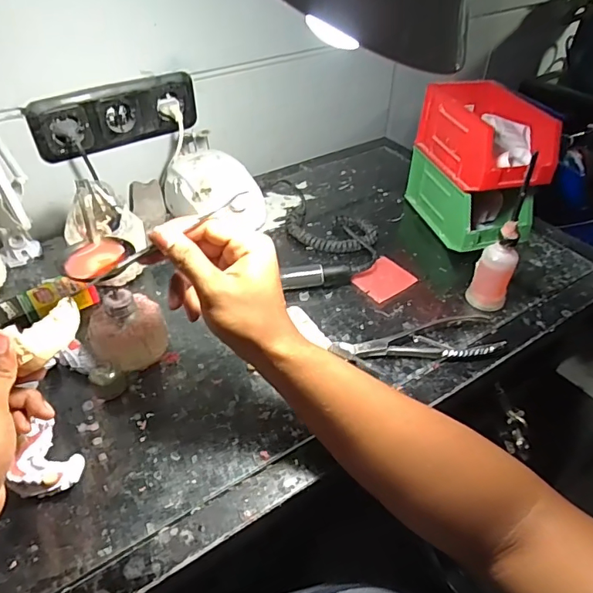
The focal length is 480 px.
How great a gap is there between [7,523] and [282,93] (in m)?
0.673

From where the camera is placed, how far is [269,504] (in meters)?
0.393

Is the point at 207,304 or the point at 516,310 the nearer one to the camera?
the point at 207,304

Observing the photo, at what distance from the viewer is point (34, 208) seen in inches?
24.97

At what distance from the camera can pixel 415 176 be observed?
699 mm

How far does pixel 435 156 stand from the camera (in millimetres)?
640

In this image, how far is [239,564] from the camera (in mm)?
471

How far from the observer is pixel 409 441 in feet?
1.209

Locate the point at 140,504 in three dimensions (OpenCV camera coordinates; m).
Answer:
(-0.128, 0.170, 0.392)

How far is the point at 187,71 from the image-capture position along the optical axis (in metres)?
0.663

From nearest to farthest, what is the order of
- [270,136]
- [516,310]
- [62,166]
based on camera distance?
[516,310] → [62,166] → [270,136]

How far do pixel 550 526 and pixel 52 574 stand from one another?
1.206 ft

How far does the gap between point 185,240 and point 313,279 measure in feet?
0.731

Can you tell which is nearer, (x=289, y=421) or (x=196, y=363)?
(x=289, y=421)

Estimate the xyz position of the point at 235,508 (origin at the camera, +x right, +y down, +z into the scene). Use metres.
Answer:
(-0.049, 0.173, 0.392)

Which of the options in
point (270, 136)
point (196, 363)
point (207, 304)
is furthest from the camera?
point (270, 136)

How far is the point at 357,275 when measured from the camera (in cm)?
59.4

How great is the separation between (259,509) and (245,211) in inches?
15.19

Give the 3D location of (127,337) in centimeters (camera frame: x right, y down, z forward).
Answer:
(-16.4, 3.9, 46.3)

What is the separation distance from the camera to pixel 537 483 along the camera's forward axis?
1.247 feet

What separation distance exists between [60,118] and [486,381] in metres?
0.612

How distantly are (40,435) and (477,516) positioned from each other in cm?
36.8

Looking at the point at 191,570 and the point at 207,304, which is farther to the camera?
the point at 191,570
